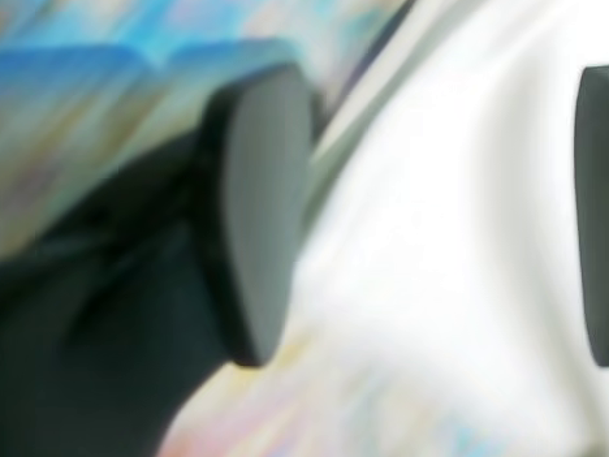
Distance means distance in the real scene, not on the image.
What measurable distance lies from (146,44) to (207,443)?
0.325ft

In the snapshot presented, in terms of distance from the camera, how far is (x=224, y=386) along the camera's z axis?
0.192m

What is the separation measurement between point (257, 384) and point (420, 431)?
0.058m

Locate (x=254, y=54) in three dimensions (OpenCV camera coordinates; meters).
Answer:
(-0.011, -0.041, 0.169)

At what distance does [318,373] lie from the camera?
0.201 metres

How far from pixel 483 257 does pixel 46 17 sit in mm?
132

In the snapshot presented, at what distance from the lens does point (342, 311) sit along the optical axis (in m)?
0.198

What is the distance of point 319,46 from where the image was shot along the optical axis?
0.572 feet

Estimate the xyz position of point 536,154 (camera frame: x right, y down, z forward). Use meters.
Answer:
(0.072, -0.023, 0.209)

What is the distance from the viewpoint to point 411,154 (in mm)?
193

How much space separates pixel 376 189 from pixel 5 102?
8.7 centimetres

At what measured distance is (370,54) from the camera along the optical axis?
18.0 centimetres

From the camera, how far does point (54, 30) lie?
15.4cm

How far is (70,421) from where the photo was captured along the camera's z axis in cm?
7.5

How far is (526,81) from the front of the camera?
0.659 ft

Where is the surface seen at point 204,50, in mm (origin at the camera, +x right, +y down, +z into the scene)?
(-22, -40, 165)

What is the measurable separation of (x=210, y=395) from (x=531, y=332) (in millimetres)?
104

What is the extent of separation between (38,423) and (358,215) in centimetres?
12.8
